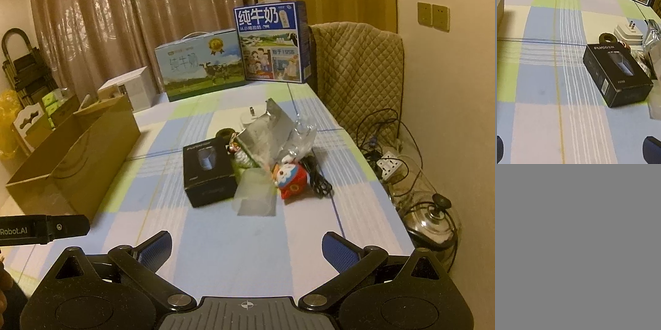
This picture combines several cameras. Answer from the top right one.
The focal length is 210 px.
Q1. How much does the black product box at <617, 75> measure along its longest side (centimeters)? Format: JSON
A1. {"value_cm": 13.8}

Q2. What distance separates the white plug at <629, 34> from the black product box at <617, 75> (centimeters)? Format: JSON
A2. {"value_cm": 19.6}

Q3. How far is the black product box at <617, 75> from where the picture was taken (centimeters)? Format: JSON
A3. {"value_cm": 35.2}

